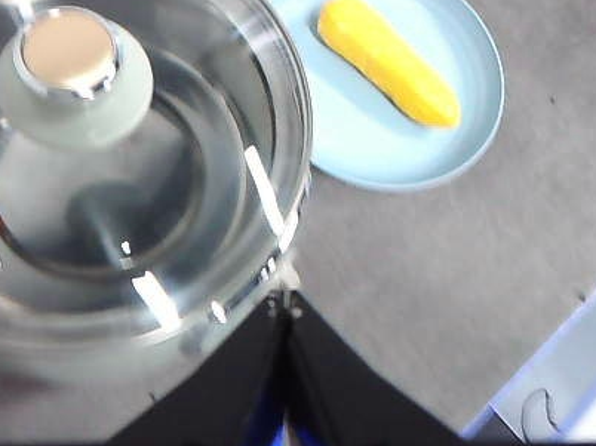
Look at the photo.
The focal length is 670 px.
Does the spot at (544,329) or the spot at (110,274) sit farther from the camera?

spot at (544,329)

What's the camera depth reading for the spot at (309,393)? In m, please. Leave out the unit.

0.095

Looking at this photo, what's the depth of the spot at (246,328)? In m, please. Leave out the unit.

0.113

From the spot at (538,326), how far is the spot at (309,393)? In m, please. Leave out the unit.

0.446

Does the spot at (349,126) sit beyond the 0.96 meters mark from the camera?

No.

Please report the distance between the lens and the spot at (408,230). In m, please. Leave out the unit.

0.505

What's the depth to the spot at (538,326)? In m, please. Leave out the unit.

0.502

